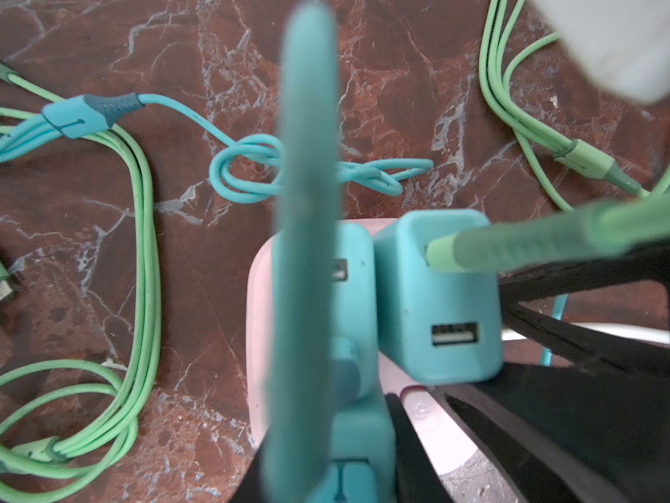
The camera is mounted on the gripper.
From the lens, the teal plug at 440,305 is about 6.8 cm away.
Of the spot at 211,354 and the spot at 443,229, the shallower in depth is the spot at 443,229.
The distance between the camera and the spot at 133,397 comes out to 13.3 cm.
